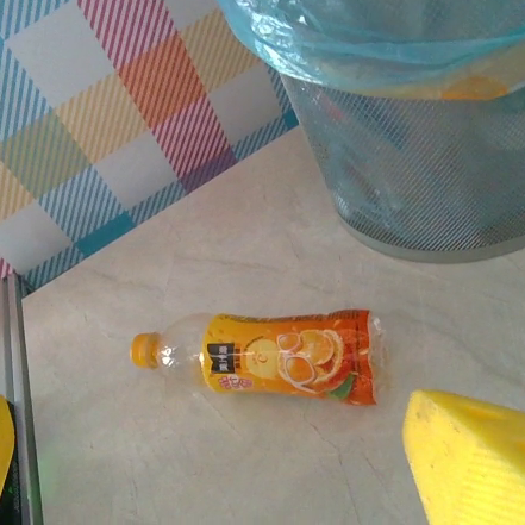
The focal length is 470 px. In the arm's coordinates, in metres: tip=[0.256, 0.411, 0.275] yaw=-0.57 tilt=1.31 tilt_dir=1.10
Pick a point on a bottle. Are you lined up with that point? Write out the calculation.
Bottle: pixel (317, 355)
Spot straight below the gripper: below the image
Offset right in the image ≈ 0.005 m
Offset up in the image ≈ 0.137 m
Image right, in the arm's axes = (cos(yaw), sin(yaw)) = (cos(-0.57), sin(-0.57)) = (0.842, -0.540)
Image up, in the arm's axes = (-sin(yaw), cos(yaw)) = (0.540, 0.842)
Move = offset right × image right + offset up × image up = 0.005 × (0.842, -0.540) + 0.137 × (0.540, 0.842) = (0.078, 0.113) m
Target = tip + move = (0.256, 0.411) + (0.078, 0.113) = (0.334, 0.524) m
Distance to move = √(0.078² + 0.113²) = 0.137 m
Lined up (within 0.02 m)? 0.137 ≥ 0.02, so no
